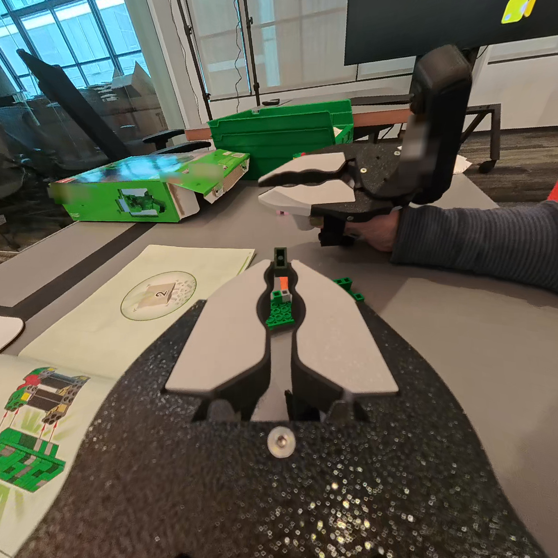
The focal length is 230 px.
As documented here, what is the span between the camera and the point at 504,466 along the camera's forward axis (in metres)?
0.129

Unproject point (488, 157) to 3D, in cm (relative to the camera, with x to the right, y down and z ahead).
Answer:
(222.4, -129.1, 248.0)

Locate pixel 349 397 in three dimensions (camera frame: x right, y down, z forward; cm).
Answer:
(1.9, 3.2, 6.2)

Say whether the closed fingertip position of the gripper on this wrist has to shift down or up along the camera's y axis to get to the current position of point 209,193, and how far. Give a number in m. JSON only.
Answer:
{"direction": "up", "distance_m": 0.135}

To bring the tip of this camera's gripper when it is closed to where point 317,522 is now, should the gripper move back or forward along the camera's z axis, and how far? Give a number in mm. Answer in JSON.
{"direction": "back", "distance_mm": 104}

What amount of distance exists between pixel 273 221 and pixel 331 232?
0.155m

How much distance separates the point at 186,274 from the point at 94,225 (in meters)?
0.316

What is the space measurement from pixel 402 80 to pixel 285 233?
3.987 m

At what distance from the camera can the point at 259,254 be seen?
32.1 cm

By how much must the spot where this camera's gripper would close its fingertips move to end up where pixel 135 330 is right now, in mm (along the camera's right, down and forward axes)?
(-143, 61, 89)

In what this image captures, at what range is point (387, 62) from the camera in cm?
297.0

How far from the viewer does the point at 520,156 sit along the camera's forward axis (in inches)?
93.99

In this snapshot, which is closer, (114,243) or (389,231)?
(389,231)

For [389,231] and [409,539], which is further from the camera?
[389,231]

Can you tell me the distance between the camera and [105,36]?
349.1cm

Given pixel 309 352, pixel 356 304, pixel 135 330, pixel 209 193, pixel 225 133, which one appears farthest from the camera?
pixel 225 133

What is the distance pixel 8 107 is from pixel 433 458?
413.2 cm

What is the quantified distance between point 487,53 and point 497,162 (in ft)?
4.939

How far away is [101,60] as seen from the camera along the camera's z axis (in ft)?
12.167

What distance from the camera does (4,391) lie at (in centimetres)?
17.7

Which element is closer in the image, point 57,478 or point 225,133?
point 57,478

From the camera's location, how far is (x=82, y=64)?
380.2 centimetres

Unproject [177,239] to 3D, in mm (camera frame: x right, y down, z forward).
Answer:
(-166, -64, 380)

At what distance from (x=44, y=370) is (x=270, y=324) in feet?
0.619

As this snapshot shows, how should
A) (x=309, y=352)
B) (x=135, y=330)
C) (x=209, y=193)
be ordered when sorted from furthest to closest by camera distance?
(x=209, y=193)
(x=135, y=330)
(x=309, y=352)

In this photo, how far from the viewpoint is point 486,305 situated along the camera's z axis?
215mm

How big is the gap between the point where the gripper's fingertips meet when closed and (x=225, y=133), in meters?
0.509
